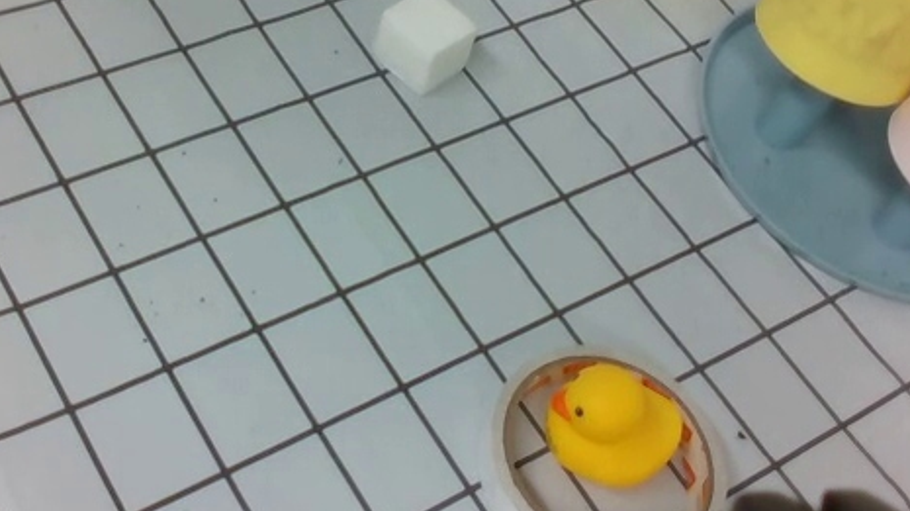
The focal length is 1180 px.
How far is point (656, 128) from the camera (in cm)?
53.1
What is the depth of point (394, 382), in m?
0.442
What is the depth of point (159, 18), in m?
0.514
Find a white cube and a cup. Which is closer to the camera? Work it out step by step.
White cube: pixel (423, 46), depth ≈ 50.1 cm
Cup: pixel (858, 16), depth ≈ 45.1 cm
Depths: 45.1 < 50.1
Closer: cup
